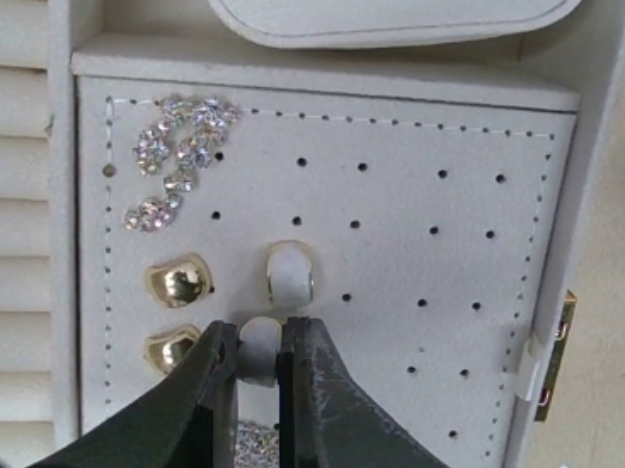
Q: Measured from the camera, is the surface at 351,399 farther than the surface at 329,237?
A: no
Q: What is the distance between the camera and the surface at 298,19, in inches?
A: approx. 4.9in
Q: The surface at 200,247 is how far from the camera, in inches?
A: approx. 5.8in
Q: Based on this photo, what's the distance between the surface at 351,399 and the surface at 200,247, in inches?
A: approx. 2.3in
